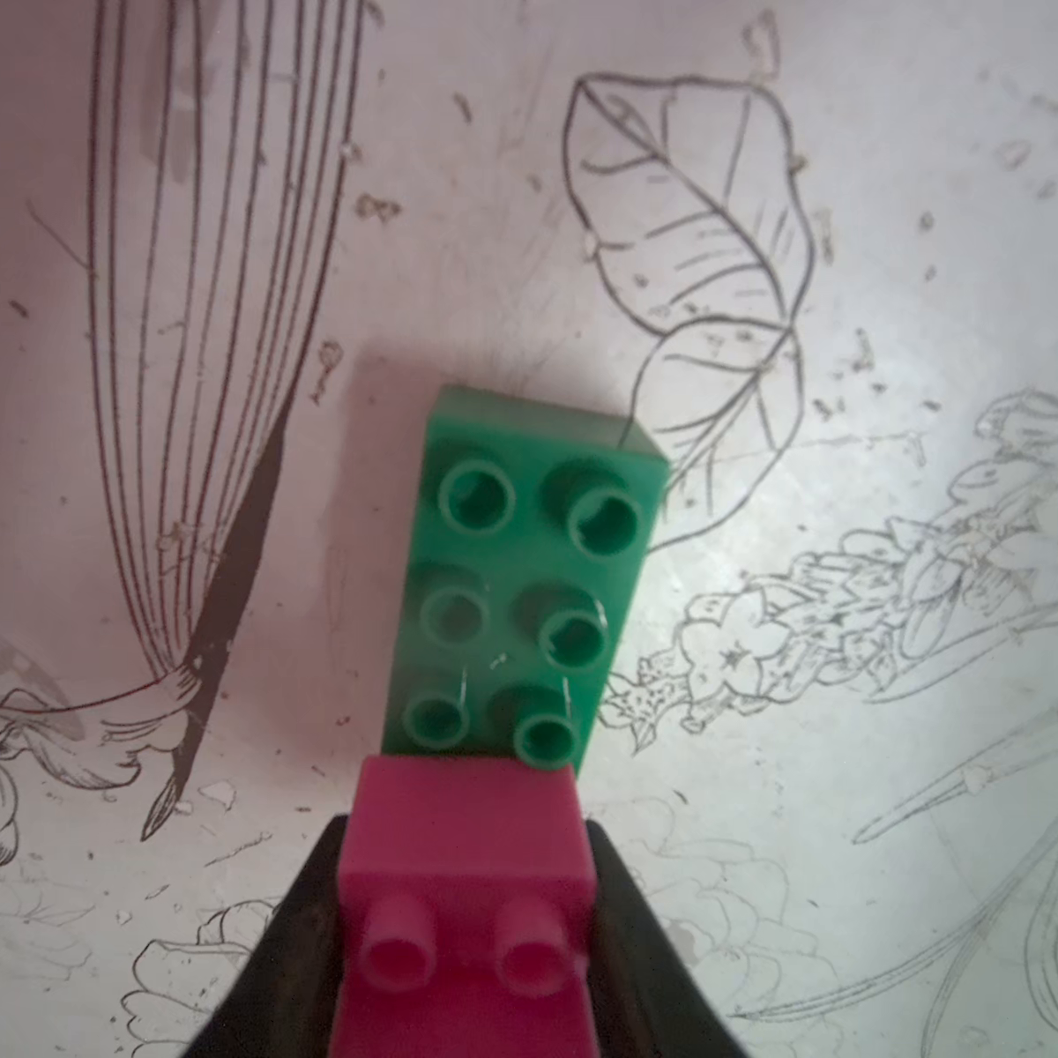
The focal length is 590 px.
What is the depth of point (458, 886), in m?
0.07
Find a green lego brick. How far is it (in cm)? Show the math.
Location: (538, 479)
Edge pixels: (408, 567), (631, 600)
Span in the image = √((631 - 408)² + (600 - 567)²) = 225 px
Actual span ≈ 3.1 cm
Depth = focal length · actual span / span in the image = 590 · 3.1 / 225 = 8.1 cm
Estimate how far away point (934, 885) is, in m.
0.12
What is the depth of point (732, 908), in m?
0.13
